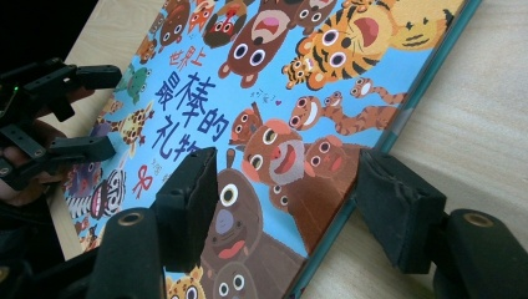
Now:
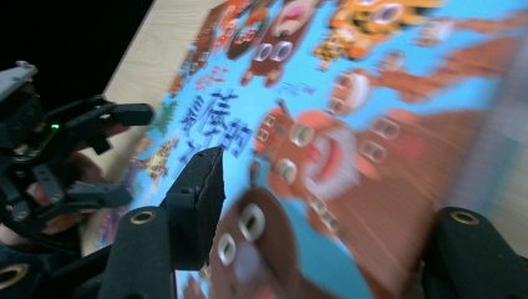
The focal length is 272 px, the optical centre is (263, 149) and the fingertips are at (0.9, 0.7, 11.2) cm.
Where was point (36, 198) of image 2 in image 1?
[11, 159]
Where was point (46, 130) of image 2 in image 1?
[7, 91]
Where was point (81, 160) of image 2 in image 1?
[42, 126]
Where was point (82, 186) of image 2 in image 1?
[63, 141]
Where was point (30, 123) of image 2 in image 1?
out of view
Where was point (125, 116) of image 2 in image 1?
[89, 78]
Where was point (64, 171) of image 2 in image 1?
[32, 133]
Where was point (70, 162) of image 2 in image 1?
[32, 127]
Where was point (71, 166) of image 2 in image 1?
[34, 131]
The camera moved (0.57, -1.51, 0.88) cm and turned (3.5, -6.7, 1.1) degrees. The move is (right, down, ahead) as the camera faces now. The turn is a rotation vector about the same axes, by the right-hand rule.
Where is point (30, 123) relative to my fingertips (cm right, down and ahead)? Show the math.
Match in image 1: out of view, so can't triangulate
Depth by eye ~ 23.1 cm
Right of the camera ~ -20.0 cm
Down from the camera ~ -2.2 cm
From the fingertips = (right, down, depth) - fingertips = (-20.0, -2.2, 23.1) - (0.9, 0.7, 11.2) = (-20.9, -2.9, 11.9) cm
Between the fingers? no
